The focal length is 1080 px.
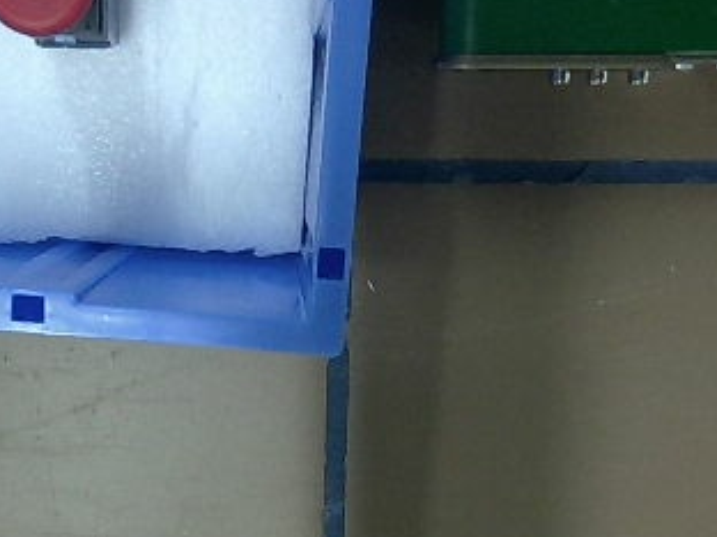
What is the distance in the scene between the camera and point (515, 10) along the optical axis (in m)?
0.399

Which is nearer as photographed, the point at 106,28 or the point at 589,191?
the point at 106,28

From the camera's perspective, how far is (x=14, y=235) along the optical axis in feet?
1.413

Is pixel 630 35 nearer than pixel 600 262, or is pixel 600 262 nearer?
pixel 630 35

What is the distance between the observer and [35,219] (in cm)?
43.1

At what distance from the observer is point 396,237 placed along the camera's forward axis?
47.2cm

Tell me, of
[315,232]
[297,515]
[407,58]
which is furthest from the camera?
[297,515]

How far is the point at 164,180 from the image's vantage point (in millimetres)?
430

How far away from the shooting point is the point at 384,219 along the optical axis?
1.544ft

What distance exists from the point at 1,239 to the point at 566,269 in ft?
0.792

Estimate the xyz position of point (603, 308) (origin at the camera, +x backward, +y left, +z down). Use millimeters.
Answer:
(-485, -107, 18)

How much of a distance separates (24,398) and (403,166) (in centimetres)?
19.8

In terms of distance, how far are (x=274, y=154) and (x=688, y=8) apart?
159mm

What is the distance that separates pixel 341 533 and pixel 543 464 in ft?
0.322

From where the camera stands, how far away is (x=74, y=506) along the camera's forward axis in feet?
1.591

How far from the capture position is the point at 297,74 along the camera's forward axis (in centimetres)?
42.5

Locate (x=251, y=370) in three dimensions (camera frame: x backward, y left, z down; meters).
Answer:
(-0.478, 0.048, 0.046)

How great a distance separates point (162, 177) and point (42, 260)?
0.061 m

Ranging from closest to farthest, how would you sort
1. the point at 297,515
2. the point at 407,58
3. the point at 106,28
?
the point at 106,28 → the point at 407,58 → the point at 297,515

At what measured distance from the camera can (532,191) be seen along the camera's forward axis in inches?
18.60

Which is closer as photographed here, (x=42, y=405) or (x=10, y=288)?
(x=10, y=288)

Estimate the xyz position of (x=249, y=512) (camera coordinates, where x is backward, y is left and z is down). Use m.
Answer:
(-0.491, 0.050, 0.114)

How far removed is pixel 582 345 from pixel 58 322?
0.243 meters
